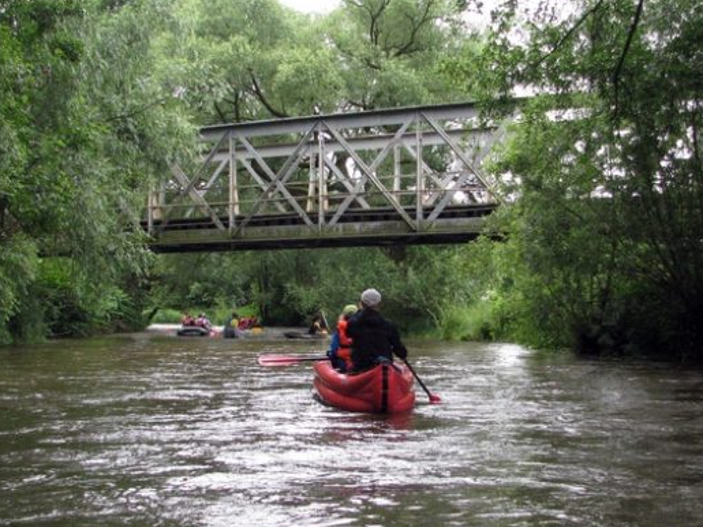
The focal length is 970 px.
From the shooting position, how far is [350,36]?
3792cm

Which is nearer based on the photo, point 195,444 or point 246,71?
point 195,444

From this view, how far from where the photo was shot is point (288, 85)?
3545cm

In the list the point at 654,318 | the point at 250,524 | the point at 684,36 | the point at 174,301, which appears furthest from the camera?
the point at 174,301

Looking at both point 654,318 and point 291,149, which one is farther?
point 291,149

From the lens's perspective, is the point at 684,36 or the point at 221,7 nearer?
the point at 684,36

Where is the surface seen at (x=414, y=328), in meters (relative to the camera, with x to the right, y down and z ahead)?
(2.24, 2.31, 34.47)

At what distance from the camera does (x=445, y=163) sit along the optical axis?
36205 mm

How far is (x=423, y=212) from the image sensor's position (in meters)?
30.6

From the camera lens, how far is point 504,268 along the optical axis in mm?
21270

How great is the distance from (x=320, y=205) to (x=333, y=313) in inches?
316

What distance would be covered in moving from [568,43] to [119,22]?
9.24 metres

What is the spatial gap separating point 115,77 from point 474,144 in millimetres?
12071

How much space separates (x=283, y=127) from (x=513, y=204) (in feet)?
43.3

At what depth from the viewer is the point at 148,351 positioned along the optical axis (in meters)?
24.0

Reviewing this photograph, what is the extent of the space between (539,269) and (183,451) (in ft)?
42.2

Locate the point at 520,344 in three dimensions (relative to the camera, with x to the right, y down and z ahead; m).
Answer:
(4.48, 2.15, 25.50)

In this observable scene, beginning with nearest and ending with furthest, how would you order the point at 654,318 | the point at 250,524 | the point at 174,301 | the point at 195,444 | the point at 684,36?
the point at 250,524, the point at 195,444, the point at 684,36, the point at 654,318, the point at 174,301

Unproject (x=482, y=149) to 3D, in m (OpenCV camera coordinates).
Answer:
(4.03, -3.50, 29.70)

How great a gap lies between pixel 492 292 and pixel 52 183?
17.4 meters

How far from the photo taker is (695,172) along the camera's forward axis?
16704 mm

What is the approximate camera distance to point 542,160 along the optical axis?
1895cm

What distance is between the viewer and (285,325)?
131 ft
